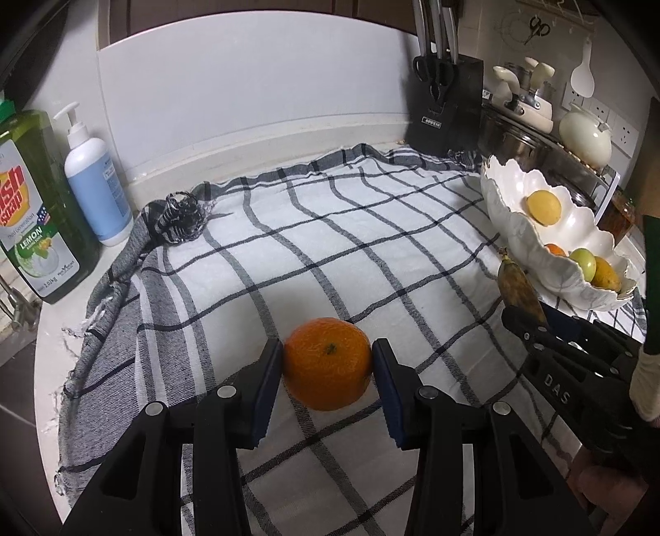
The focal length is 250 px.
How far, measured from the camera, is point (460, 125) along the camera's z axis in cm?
36.5

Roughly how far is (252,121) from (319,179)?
0.140m

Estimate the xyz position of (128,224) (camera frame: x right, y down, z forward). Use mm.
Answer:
(-245, -69, 238)

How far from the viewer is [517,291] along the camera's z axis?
0.166 metres

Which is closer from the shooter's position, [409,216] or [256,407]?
[256,407]

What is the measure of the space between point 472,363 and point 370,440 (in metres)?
0.095

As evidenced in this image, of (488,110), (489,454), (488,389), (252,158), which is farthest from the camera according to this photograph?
(488,110)

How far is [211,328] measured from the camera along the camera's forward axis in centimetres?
17.5

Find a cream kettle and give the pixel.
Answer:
(585,138)

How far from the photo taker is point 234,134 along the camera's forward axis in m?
0.302

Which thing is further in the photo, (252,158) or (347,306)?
(252,158)

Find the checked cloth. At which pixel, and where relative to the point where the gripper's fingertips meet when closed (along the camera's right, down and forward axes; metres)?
(289,231), offset (-0.037, -0.083, 0.117)

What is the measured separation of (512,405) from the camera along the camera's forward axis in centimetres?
13.6

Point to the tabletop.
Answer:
(54, 326)

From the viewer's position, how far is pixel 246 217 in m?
0.258

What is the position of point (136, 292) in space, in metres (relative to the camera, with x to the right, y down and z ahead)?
(-0.177, 0.012, 0.187)

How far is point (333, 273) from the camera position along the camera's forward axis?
21.4 centimetres

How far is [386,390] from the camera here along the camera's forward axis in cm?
8.5

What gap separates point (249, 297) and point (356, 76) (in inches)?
15.58

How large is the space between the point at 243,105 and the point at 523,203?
1.484 feet
